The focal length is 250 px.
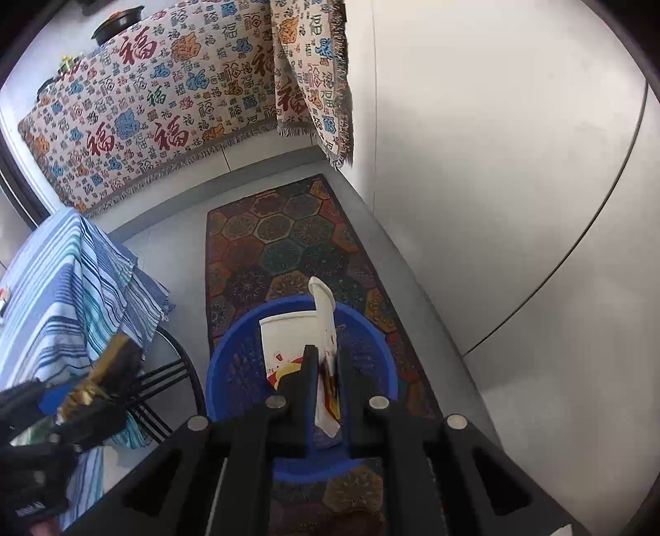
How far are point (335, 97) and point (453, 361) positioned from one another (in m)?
0.65

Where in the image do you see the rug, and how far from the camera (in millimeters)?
[288, 247], 727 millimeters

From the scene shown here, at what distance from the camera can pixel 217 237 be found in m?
0.78

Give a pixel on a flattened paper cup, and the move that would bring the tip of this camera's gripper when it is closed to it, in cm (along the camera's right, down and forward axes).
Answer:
(288, 342), offset (-2.3, -0.3, 1.1)

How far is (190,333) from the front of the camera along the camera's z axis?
0.61 metres

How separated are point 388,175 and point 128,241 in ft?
3.44

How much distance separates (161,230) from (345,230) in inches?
28.43

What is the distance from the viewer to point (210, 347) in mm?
585

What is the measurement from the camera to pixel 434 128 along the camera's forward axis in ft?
0.93

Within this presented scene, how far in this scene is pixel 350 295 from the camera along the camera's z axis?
24.74 inches

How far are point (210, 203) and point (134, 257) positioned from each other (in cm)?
44.3

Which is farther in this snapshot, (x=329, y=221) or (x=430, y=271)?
(x=329, y=221)

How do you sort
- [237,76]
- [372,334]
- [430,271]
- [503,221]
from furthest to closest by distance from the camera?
[237,76], [430,271], [372,334], [503,221]

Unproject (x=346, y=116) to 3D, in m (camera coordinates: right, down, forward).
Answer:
(0.043, -0.390, 0.500)

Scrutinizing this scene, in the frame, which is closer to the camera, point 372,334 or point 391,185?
point 372,334

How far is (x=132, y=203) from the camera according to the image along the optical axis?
0.72 metres

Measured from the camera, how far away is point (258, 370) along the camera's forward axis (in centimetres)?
41.0

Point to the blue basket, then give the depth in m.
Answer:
[231, 363], 0.348 m

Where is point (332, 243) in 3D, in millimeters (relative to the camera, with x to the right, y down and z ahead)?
(12, -116, 721)

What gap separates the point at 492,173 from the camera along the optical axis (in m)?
0.23
